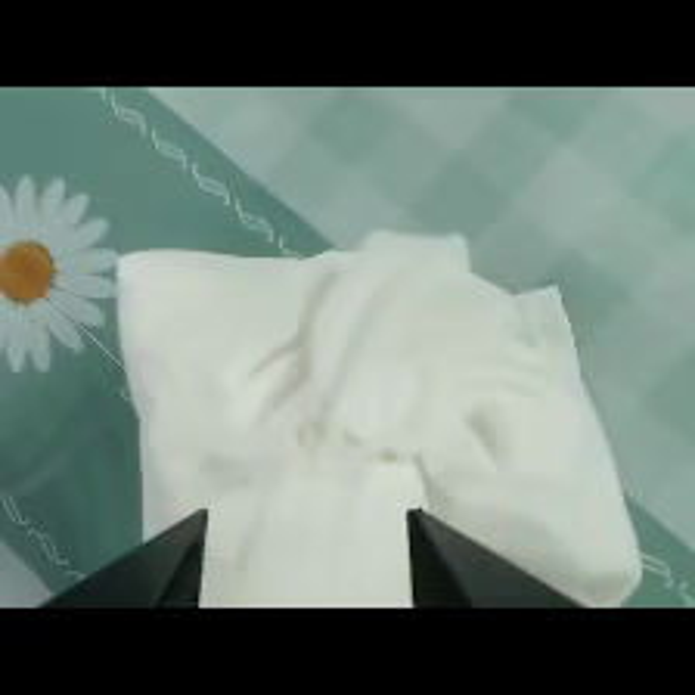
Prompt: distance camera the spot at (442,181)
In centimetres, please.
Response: 39 centimetres

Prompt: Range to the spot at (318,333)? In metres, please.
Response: 0.36 metres

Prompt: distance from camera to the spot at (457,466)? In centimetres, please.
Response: 35 centimetres

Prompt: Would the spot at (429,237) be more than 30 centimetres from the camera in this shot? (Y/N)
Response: Y

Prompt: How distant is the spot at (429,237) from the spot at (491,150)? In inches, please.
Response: 2 inches

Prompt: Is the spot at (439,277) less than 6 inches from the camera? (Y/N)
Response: N

